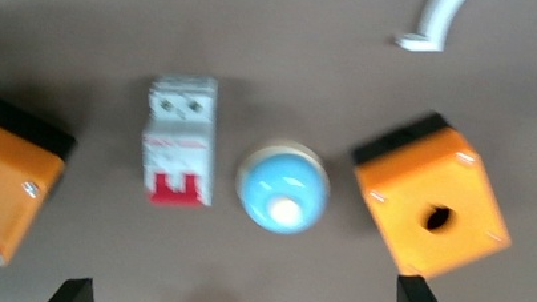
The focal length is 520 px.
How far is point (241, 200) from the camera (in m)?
0.369
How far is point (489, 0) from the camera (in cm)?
34.2
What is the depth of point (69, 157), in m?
0.376
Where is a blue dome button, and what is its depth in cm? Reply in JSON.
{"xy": [282, 186], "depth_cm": 34.5}
